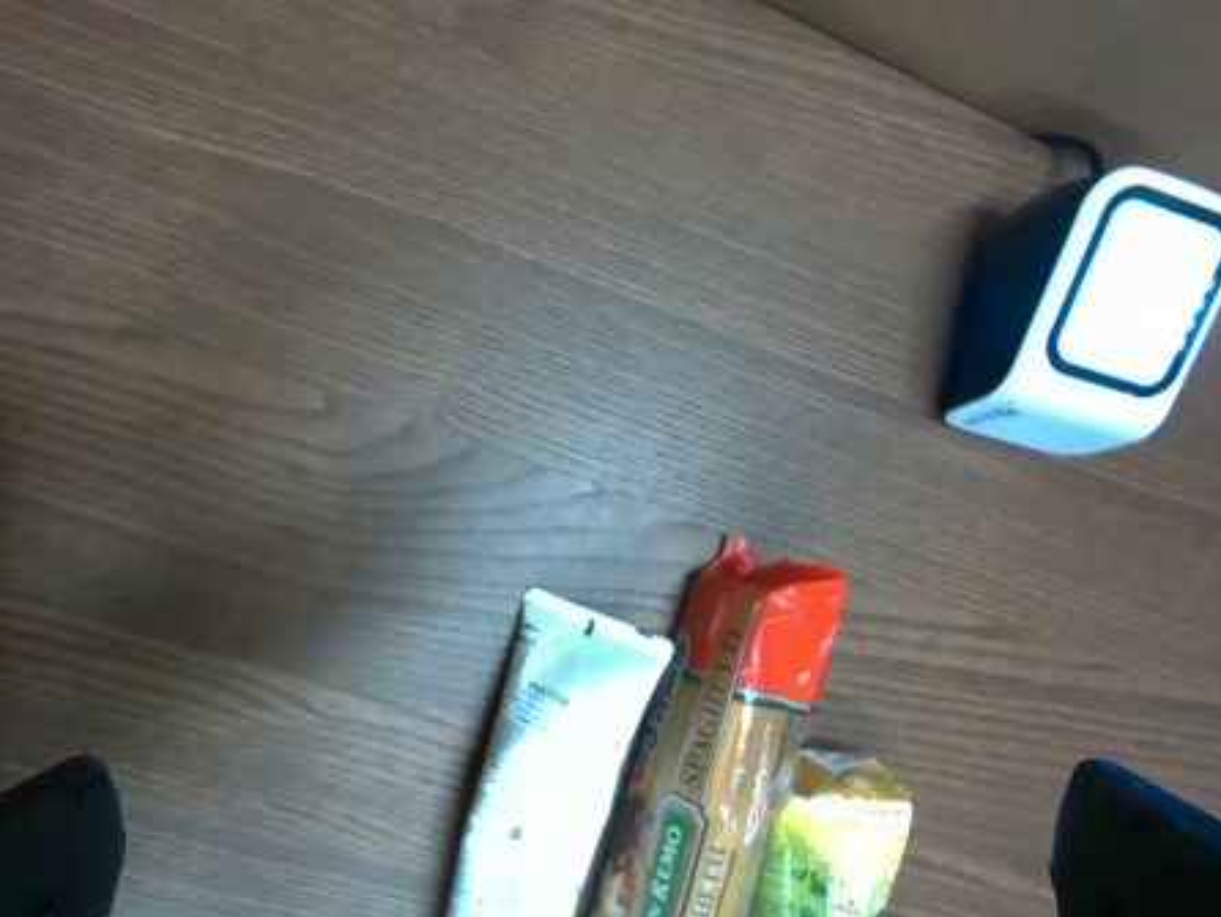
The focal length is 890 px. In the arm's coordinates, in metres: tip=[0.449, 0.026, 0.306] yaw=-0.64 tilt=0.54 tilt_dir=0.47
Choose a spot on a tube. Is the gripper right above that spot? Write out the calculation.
Tube: at (584, 661)
Where the gripper would land: (395, 584)
Error right in the picture ≈ 0.078 m
Error up in the picture ≈ -0.031 m
Picture right, in the arm's axes = (cos(yaw), sin(yaw)) = (cos(-0.64), sin(-0.64)) = (0.802, -0.597)
Picture up, in the arm's axes = (-sin(yaw), cos(yaw)) = (0.597, 0.802)
Move = error right × picture right + error up × picture up = 0.078 × (0.802, -0.597) + (-0.031) × (0.597, 0.802) = (0.044, -0.071) m
Target = tip + move = (0.449, 0.026) + (0.044, -0.071) = (0.493, -0.045) m
Distance to move = √(0.044² + (-0.071)²) = 0.084 m
Lined up (within 0.02 m)? 0.084 ≥ 0.02, so no
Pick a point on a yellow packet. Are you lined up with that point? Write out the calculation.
Yellow packet: at (839, 825)
Where the gripper would land: (395, 584)
Error right in the picture ≈ 0.199 m
Error up in the picture ≈ -0.110 m
Picture right, in the arm's axes = (cos(yaw), sin(yaw)) = (cos(-0.64), sin(-0.64)) = (0.802, -0.597)
Picture up, in the arm's axes = (-sin(yaw), cos(yaw)) = (0.597, 0.802)
Move = error right × picture right + error up × picture up = 0.199 × (0.802, -0.597) + (-0.110) × (0.597, 0.802) = (0.094, -0.207) m
Target = tip + move = (0.449, 0.026) + (0.094, -0.207) = (0.543, -0.181) m
Distance to move = √(0.094² + (-0.207)²) = 0.227 m
Lined up (within 0.02 m)? 0.227 ≥ 0.02, so no
